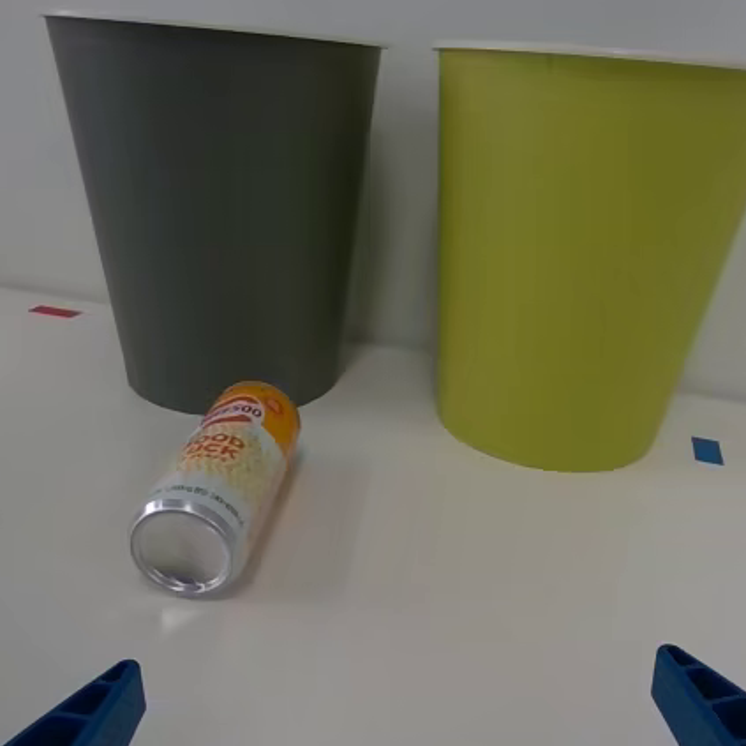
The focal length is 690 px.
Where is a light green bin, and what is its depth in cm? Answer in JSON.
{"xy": [595, 242], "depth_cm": 35.8}
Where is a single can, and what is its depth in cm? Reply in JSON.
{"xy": [216, 485], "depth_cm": 30.7}
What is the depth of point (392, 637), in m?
0.305
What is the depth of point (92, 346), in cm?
56.2
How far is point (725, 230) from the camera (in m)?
0.372
